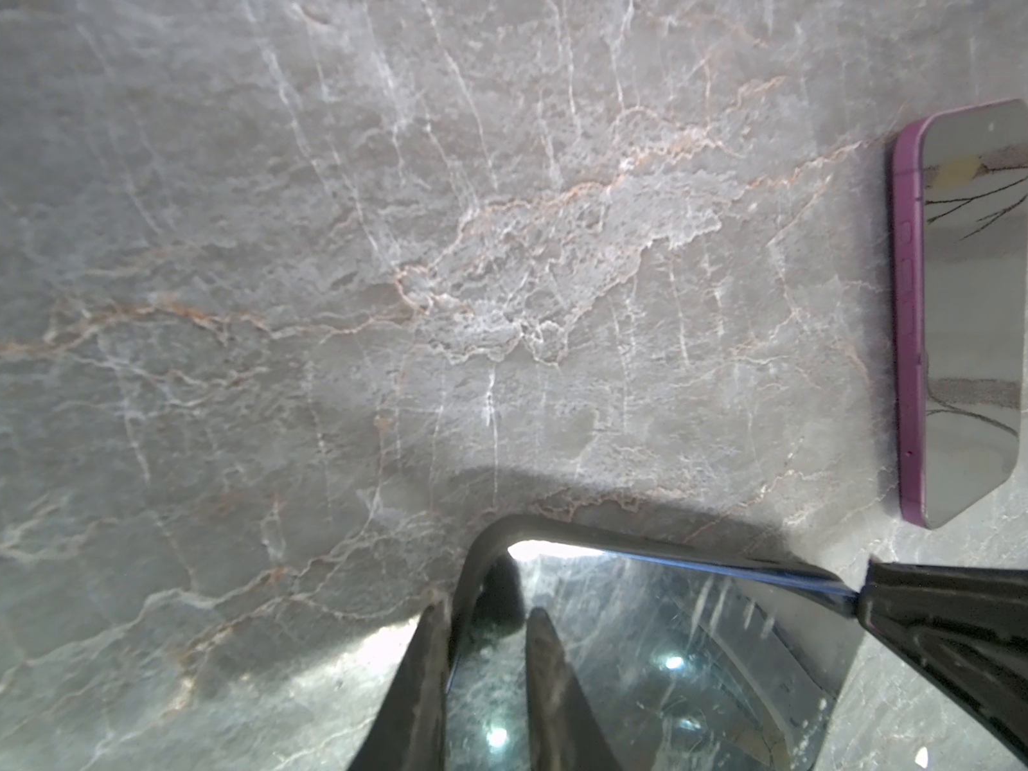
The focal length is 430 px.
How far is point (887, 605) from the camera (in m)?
0.133
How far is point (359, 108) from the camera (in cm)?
9.0
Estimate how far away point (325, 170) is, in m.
0.089
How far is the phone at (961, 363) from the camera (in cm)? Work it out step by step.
Real size: about 14.6 cm
Edges: (961, 108), (961, 511)
Size in pixels = 511 - 108 = 403 px
Depth = focal length * real size / size in pixels = 430 * 14.6 / 403 = 15.6 cm
